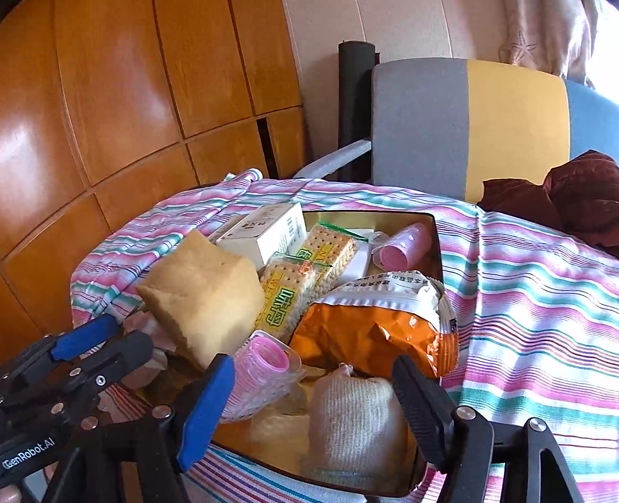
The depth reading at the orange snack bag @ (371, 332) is 14.4cm.
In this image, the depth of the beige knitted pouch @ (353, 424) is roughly 11.9cm.
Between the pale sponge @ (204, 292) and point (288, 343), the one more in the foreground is the pale sponge @ (204, 292).
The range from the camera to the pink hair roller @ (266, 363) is 13.6cm.
